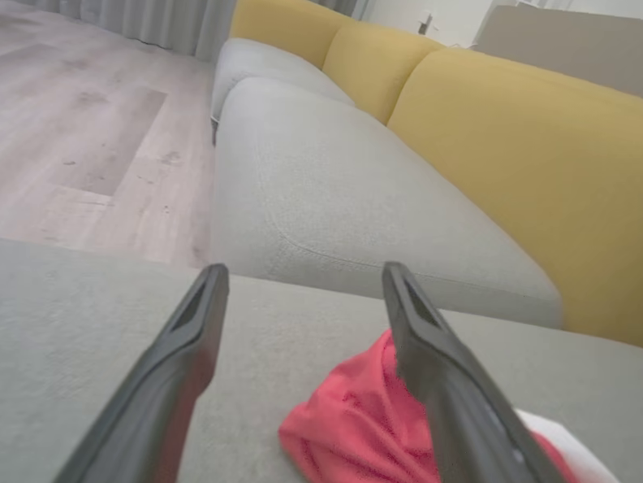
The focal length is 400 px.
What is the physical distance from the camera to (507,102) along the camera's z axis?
1.017 m

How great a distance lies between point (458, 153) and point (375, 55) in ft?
3.031

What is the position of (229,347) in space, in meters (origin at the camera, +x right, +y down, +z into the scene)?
(-0.061, 0.070, 0.260)

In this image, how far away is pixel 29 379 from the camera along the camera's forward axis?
0.192 m

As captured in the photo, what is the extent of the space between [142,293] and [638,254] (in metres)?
0.754

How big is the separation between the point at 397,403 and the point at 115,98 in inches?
76.72

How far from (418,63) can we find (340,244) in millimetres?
1275

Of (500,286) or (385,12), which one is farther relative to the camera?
(385,12)

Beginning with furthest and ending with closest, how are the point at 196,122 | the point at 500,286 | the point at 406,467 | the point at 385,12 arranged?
1. the point at 385,12
2. the point at 196,122
3. the point at 500,286
4. the point at 406,467

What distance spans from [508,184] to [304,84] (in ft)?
2.847

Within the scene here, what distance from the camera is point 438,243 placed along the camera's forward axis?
628 millimetres

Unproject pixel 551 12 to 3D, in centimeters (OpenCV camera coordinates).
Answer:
(77.6, -77.2, 135.2)

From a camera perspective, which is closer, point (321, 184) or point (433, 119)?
point (321, 184)

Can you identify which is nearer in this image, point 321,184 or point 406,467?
point 406,467

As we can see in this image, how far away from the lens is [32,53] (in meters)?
1.857

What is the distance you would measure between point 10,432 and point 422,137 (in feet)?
4.411

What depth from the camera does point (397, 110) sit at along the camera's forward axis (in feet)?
5.087

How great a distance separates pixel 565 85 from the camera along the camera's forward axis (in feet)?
3.005

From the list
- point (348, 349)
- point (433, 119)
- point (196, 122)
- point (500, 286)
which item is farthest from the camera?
point (196, 122)

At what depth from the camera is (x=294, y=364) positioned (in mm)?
267

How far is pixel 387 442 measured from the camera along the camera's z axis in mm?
181

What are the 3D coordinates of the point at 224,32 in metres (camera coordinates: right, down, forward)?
(-0.788, -1.692, 3.183)

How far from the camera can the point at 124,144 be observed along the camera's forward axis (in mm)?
1363
